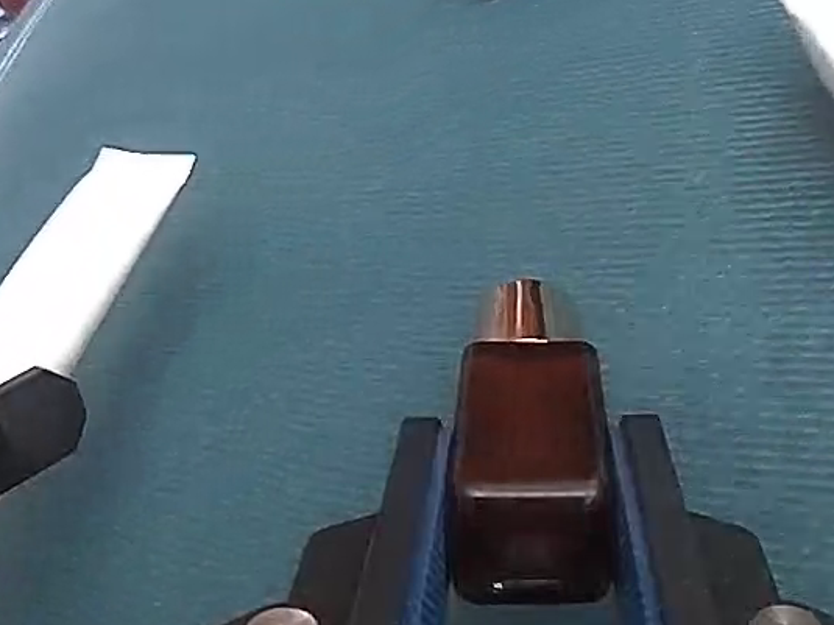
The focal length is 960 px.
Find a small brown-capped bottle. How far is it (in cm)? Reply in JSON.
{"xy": [530, 452], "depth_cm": 10.9}
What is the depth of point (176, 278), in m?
0.254
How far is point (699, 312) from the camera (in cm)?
16.5
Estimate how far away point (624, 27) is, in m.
0.226
